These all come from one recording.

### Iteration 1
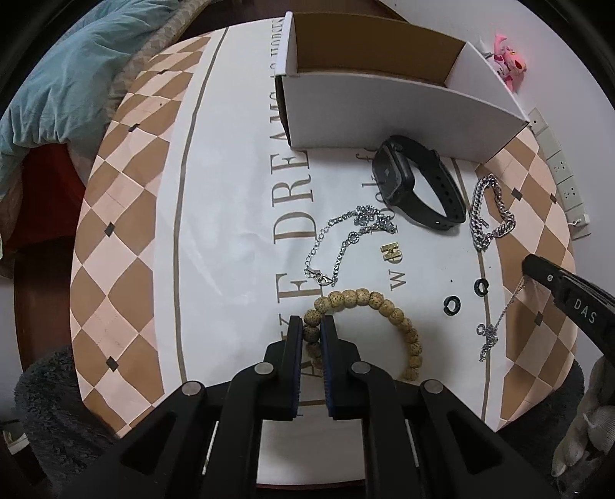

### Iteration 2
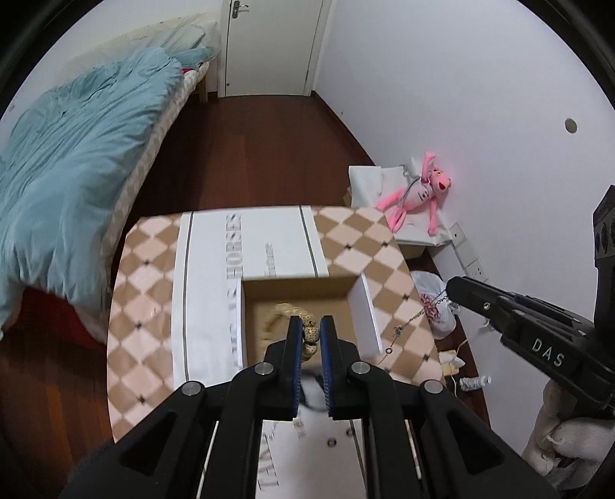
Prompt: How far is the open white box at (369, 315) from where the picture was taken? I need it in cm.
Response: 31.8 cm

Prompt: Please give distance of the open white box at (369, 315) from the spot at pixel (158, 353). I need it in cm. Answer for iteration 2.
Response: 32.3 cm

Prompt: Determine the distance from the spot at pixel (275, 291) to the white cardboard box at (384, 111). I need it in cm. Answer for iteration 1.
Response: 13.7 cm

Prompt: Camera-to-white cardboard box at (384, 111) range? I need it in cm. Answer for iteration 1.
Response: 12.6 cm

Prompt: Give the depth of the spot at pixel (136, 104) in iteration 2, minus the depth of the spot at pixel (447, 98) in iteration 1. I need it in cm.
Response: 38.7 cm

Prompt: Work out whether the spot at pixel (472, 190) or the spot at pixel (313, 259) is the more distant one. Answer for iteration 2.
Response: the spot at pixel (472, 190)

